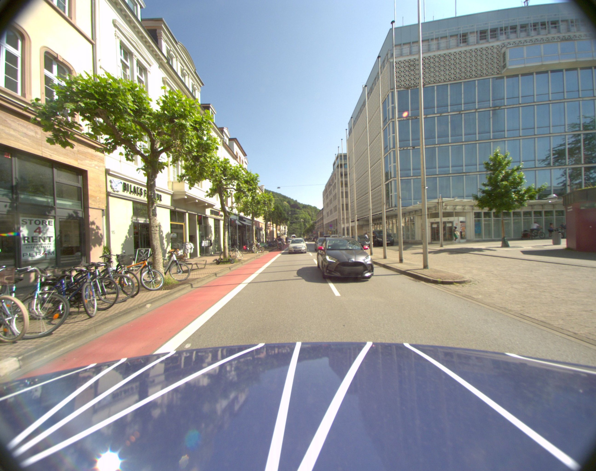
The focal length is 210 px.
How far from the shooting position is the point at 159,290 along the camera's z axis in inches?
254

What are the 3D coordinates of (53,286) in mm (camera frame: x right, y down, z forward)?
(-5002, 990, 4255)

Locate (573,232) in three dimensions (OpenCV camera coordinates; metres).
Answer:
(15.05, -0.27, 11.50)

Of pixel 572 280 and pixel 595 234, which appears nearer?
pixel 572 280

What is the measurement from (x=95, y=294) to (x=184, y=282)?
321 cm

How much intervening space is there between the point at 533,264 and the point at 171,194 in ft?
68.7

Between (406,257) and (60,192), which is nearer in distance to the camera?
(60,192)

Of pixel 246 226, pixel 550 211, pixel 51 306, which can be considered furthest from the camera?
pixel 246 226

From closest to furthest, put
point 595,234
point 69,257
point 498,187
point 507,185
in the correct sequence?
point 69,257
point 595,234
point 507,185
point 498,187

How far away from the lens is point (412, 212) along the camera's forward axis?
1049 inches

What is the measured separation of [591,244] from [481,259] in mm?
5170

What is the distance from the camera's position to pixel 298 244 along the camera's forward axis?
1995cm

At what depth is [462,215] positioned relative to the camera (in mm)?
23140

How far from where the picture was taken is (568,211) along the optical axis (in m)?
12.2

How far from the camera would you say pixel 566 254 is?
11.3 meters

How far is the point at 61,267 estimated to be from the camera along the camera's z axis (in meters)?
8.25

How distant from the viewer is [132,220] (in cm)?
1171

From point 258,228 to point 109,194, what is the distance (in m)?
34.1

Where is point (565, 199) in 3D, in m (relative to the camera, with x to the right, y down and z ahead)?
(15.86, -2.32, 12.49)

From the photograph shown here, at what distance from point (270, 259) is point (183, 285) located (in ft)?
30.2

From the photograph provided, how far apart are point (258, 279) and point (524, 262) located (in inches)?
483

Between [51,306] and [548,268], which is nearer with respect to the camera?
[51,306]

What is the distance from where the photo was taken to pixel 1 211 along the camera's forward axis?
21.7 ft
